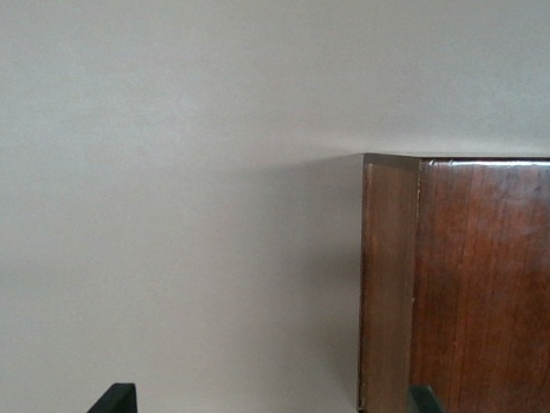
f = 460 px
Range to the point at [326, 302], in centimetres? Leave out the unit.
58.3

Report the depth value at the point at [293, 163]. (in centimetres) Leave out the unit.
56.2

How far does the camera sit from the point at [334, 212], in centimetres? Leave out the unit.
57.0

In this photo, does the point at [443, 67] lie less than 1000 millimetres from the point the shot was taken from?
Yes

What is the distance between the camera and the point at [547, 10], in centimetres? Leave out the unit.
54.6

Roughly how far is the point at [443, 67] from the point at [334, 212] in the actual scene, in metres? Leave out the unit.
0.218

